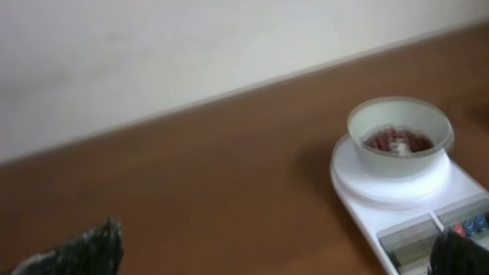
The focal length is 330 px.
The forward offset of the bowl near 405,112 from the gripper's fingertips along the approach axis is 33.9 cm.
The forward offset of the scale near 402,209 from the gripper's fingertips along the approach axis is 22.8 cm.
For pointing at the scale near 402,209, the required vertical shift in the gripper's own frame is down.
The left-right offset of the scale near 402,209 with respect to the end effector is 13.8 cm right.
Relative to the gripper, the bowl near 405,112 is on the right.
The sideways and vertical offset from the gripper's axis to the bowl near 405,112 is 16.6 cm right and 10.5 cm down.
